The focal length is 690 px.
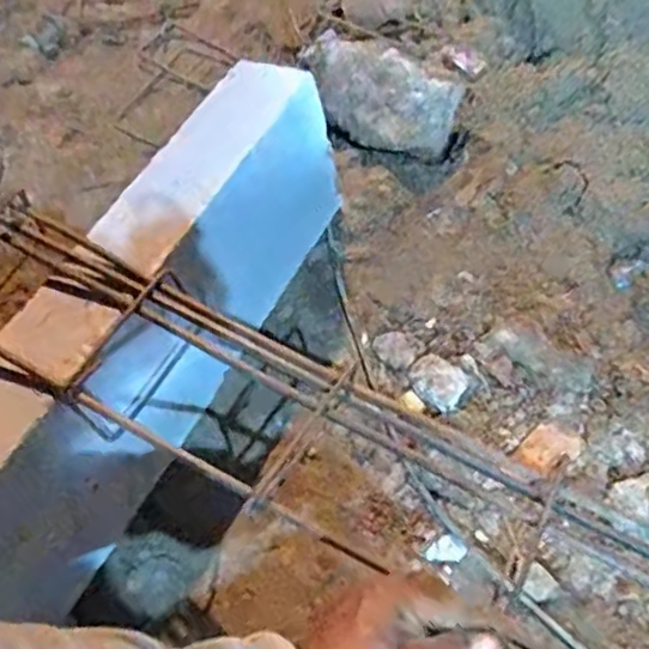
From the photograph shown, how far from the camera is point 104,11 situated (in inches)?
46.39

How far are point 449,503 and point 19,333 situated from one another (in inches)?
17.47

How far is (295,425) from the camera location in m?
0.763

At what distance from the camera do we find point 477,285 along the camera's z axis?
849 mm

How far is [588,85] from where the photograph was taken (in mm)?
895

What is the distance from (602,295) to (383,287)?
0.856 ft

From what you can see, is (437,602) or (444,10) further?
(444,10)

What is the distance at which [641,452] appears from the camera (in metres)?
0.712

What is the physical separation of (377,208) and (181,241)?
1.169 ft

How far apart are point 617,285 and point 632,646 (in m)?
0.397

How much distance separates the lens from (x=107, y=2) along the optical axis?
1192mm

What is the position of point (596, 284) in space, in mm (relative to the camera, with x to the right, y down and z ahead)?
(327, -48, 823)

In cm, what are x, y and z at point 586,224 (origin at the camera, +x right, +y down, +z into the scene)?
(32.4, -12.4, 84.7)

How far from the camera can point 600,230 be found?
844mm

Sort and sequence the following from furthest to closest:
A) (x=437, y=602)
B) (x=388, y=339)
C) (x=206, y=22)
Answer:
(x=206, y=22) > (x=388, y=339) > (x=437, y=602)

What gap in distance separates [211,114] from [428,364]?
0.363 metres

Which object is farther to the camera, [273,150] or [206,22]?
[206,22]

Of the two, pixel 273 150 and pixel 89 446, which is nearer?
pixel 89 446

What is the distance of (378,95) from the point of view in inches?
36.89

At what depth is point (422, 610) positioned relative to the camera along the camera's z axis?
1.273ft

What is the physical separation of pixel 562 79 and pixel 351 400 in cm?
62.3

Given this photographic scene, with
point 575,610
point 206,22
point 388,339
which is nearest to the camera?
point 575,610

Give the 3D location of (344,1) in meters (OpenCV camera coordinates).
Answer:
(0.031, -0.512, 1.087)
